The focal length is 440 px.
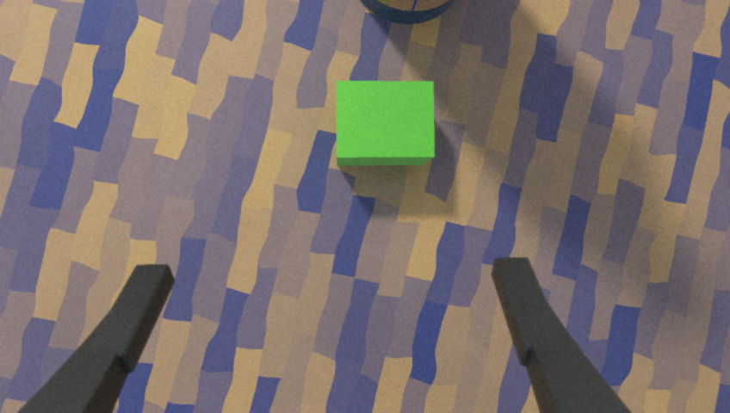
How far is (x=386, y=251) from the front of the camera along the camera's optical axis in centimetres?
22.9

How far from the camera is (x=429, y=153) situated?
19.8 cm

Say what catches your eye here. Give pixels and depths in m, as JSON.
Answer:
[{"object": "block", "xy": [385, 122], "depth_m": 0.197}]

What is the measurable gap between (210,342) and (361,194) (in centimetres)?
10.6

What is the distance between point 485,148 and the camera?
0.764ft

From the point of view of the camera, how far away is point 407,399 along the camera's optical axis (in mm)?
228

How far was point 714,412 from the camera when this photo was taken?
0.779ft

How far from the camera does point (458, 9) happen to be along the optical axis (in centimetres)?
23.4

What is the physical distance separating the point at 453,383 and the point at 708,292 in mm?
146

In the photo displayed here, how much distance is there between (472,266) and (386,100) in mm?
97

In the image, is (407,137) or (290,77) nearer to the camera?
(407,137)

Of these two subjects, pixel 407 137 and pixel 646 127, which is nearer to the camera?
pixel 407 137

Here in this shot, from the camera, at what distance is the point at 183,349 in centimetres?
22.2

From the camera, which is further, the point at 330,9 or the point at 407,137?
the point at 330,9

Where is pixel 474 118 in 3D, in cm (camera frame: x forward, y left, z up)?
(23.3, -5.8, 4.6)

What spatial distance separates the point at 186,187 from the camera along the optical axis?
224 millimetres

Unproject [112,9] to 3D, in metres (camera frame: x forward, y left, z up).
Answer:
(0.223, 0.127, 0.099)

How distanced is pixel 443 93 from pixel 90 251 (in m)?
0.20
